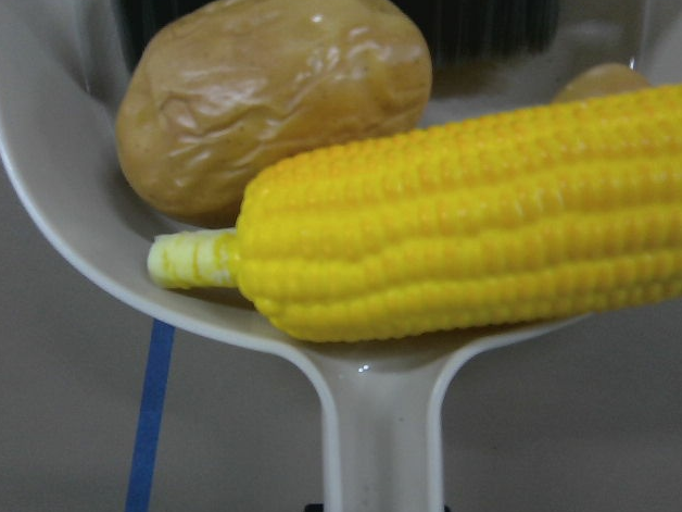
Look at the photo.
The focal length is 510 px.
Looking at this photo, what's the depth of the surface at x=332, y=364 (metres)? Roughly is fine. 0.13
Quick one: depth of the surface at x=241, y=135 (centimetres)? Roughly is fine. 13
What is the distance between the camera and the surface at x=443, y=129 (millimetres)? 116
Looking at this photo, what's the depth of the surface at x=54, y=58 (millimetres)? 153
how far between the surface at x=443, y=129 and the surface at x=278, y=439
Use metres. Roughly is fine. 0.16
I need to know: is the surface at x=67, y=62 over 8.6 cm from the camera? Yes
